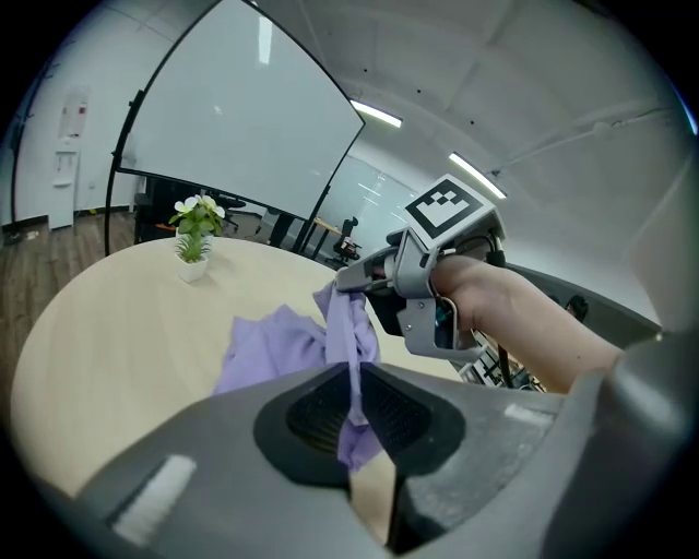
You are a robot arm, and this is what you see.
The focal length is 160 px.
pixel (318, 141) distance to camera: 83 cm
distance from camera to pixel (253, 145): 61 cm
further back: pixel (488, 181) or pixel (394, 295): Pixel (488, 181)
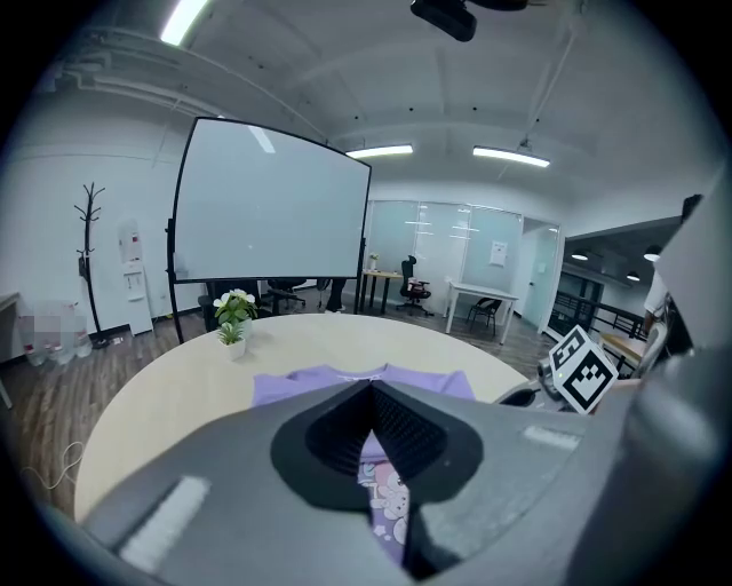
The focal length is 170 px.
pixel (460, 280) distance to camera: 330 cm
distance from camera to pixel (402, 246): 367 cm
further back: pixel (381, 373) or pixel (447, 222): Pixel (447, 222)
